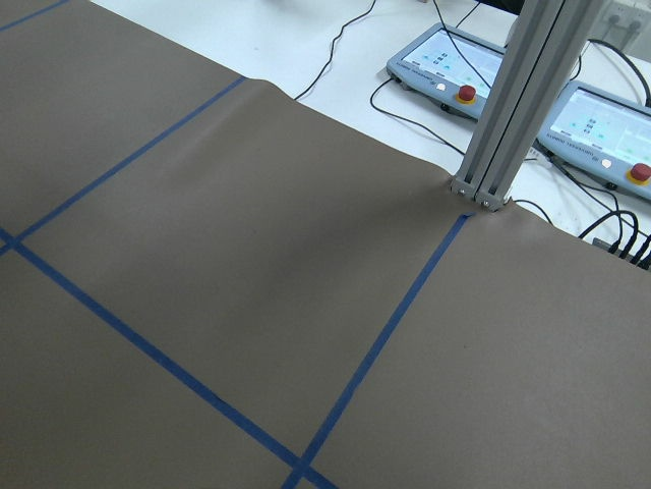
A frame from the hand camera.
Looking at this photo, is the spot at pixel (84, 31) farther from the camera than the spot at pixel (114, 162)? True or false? true
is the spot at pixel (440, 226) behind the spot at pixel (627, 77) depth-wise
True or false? false
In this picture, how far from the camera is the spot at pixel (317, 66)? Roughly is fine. 942 millimeters
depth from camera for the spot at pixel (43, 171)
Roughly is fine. 594 millimeters
